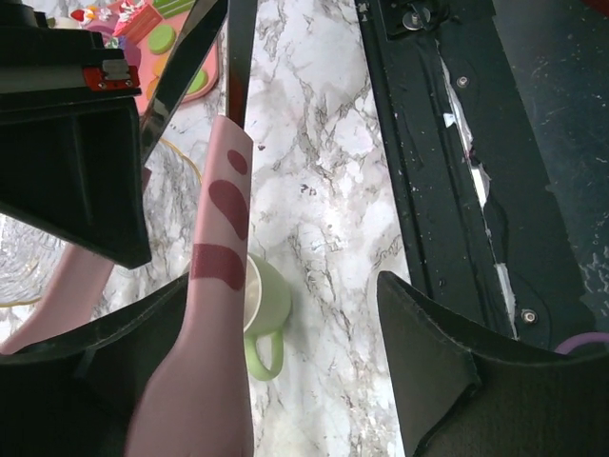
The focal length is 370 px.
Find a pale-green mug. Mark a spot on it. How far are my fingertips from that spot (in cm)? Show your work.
Where the fingertips would meet: at (290, 280), depth ≈ 14.9 cm
Pale-green mug: at (267, 289), depth ≈ 30.6 cm
Forward = object depth - fingertip depth = 30.6 - 14.9 = 15.7 cm
Right of the fingertips ≈ -2.6 cm
Down from the fingertips ≈ 2.8 cm
Total distance = √(forward² + right² + down²) = √(15.7² + (-2.6)² + 2.8²) = 16.2 cm
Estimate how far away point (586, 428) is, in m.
0.04
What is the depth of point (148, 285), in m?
0.45
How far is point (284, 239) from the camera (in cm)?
40.7
